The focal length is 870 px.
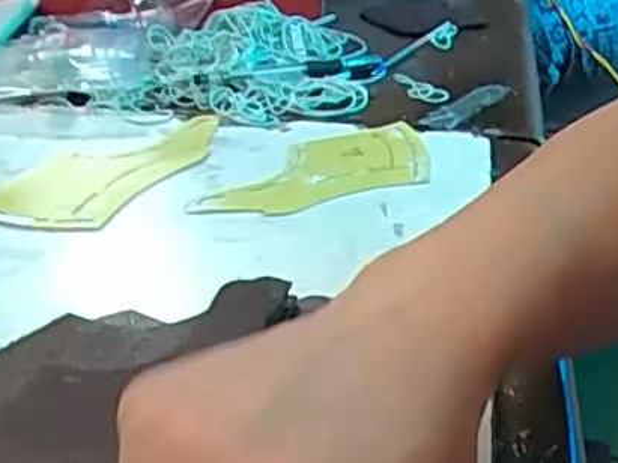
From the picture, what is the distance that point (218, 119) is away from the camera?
1.832ft

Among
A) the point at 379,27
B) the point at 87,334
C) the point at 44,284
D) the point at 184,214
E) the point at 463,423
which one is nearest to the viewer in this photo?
the point at 463,423

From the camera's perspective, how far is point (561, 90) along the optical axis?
1.214 meters

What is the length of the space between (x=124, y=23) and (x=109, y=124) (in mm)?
147

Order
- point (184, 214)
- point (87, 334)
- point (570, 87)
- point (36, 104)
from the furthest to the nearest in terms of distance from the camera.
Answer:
point (570, 87)
point (36, 104)
point (184, 214)
point (87, 334)

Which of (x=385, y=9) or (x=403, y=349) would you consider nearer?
(x=403, y=349)

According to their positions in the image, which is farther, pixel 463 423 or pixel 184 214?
pixel 184 214

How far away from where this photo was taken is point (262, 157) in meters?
0.520

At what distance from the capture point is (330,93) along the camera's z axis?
0.594 meters

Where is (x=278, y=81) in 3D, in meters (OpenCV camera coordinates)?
(-0.021, -0.103, 0.599)

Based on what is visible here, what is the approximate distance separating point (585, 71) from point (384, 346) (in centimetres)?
112.9

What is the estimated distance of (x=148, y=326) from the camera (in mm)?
368

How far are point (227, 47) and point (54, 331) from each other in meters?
0.321

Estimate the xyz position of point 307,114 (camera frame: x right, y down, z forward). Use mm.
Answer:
(-1, -76, 571)

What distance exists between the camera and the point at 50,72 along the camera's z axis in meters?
0.577

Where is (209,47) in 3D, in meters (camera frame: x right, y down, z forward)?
(-0.071, -0.132, 0.624)

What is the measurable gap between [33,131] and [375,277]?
0.377m

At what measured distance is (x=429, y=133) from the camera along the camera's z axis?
541 millimetres

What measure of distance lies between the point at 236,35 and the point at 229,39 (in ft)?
0.035

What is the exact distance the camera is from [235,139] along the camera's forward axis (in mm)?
541

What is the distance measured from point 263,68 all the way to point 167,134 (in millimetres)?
108

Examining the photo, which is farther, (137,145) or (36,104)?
(36,104)

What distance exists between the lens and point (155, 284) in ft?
1.378
